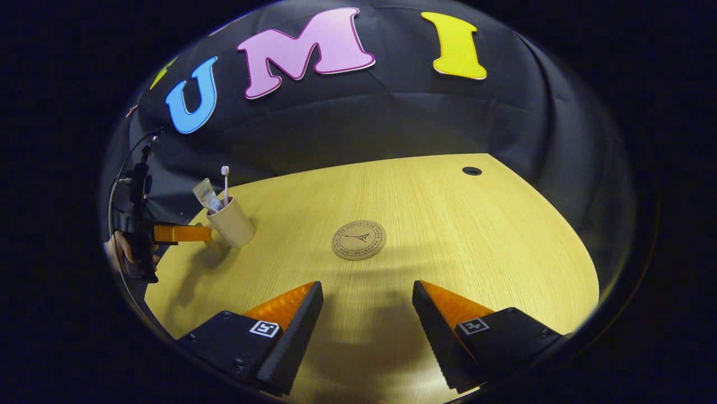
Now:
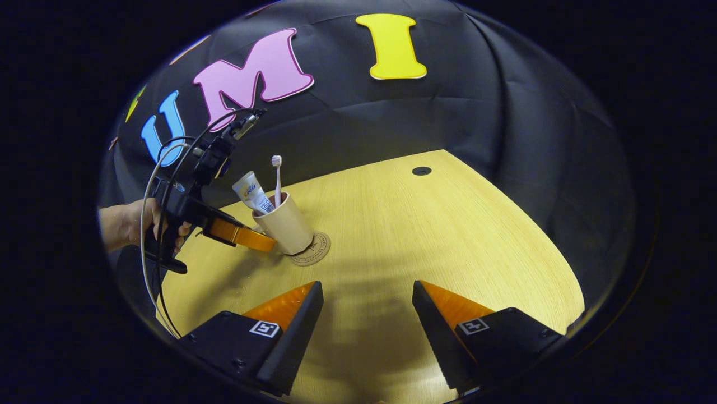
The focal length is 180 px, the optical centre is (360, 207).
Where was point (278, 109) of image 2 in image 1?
[329, 84]
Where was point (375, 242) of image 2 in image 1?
[436, 237]
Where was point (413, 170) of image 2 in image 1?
[463, 169]
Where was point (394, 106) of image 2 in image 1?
[451, 101]
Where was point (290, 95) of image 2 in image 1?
[347, 71]
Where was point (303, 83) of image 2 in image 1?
[364, 61]
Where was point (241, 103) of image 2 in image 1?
[290, 72]
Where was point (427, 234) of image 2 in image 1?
[487, 234]
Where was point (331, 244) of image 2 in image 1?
[385, 236]
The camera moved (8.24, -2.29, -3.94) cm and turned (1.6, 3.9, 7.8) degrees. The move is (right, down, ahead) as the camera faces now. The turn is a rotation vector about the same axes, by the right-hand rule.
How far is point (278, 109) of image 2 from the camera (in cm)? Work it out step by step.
Same point in image 1: (329, 84)
Lens distortion: too large to triangulate
Estimated depth ≈ 39.1 cm
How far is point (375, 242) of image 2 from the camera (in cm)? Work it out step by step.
Same point in image 1: (436, 237)
Lens distortion: too large to triangulate
Estimated depth ≈ 30.8 cm
